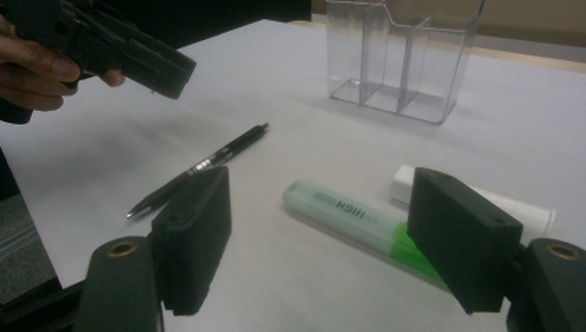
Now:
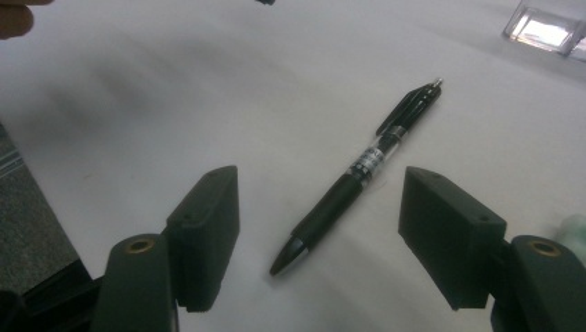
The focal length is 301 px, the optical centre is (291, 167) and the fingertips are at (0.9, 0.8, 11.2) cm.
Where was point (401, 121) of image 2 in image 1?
[230, 145]
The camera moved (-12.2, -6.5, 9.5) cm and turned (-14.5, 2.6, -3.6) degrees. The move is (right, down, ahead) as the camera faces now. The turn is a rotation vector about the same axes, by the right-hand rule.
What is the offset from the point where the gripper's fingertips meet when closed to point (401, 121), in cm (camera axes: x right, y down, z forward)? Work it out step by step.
In image 1: (230, 145)
Lens distortion: small
Without the rotation = (230, 145) rotated by (14.5, -2.6, 3.6) degrees = (216, 60)
Parallax in x = 216 − 401 = -185 px
Pixels from centre = 216 − 291 = -75 px
Depth = (focal length × move right − pixels from centre × move ahead) ÷ parallax = (301 × (-12.2) − (-75) × 9.5) ÷ (-185) = (-3672.2 − (-712.5)) ÷ (-185) = -2959.7 ÷ (-185) = 16.0 cm
Right of the camera = (x − centre x) × depth ÷ focal length = (401 − 291) × 16.0 ÷ 301 = 5.8 cm
Down from the camera = (y − centre y) × depth ÷ focal length = (121 − 167) × 16.0 ÷ 301 = -2.4 cm
From the fingertips = (right, down, depth) − fingertips = (5.8, -2.4, 16.0) − (0.9, 0.8, 11.2) = (4.9, -3.2, 4.8) cm
Between the fingers? no
